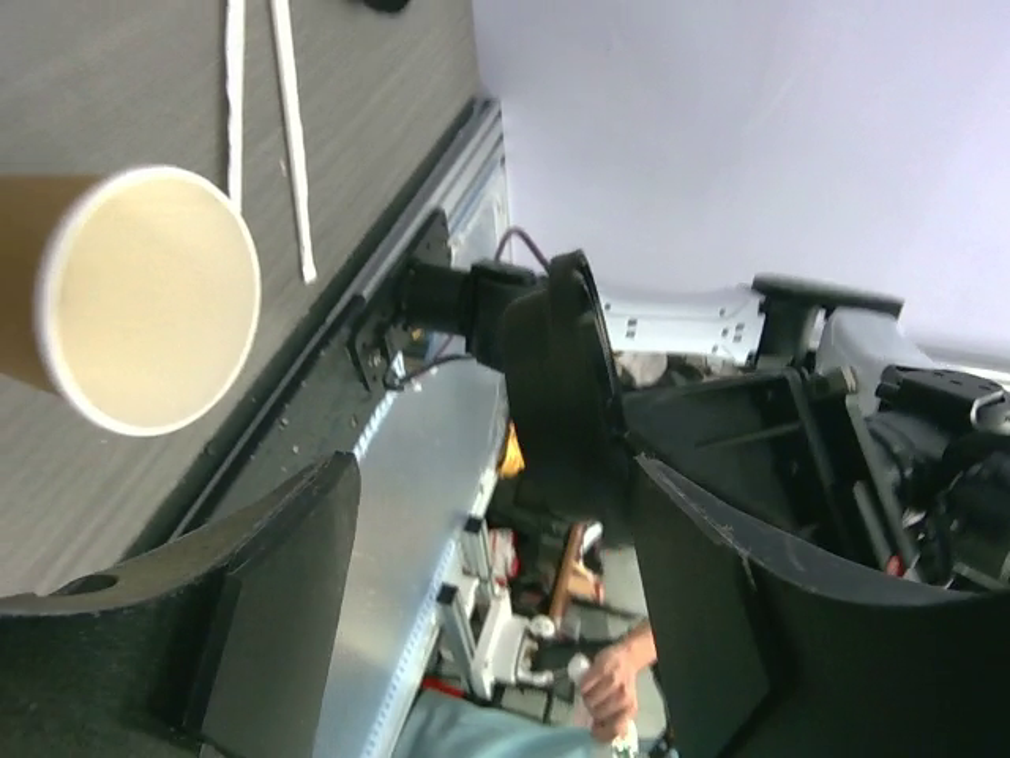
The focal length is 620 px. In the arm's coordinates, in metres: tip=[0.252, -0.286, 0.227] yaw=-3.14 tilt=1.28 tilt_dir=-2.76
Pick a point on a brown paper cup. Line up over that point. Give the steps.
Brown paper cup: at (131, 269)
Where the gripper would land: (66, 375)
Gap right in the picture ≈ 0.056 m
Gap up in the picture ≈ 0.012 m
Picture right, in the arm's axes = (cos(yaw), sin(yaw)) = (cos(-3.14), sin(-3.14)) = (-1.000, -0.002)
Picture up, in the arm's axes = (-sin(yaw), cos(yaw)) = (0.002, -1.000)
Move = gap right × picture right + gap up × picture up = 0.056 × (-1.000, -0.002) + 0.012 × (0.002, -1.000) = (-0.056, -0.012) m
New position = tip + move = (0.252, -0.286) + (-0.056, -0.012) = (0.196, -0.298) m
Distance to move = √((-0.056)² + (-0.012)²) = 0.057 m
Already lined up (within 0.02 m)? 0.057 ≥ 0.02, so no
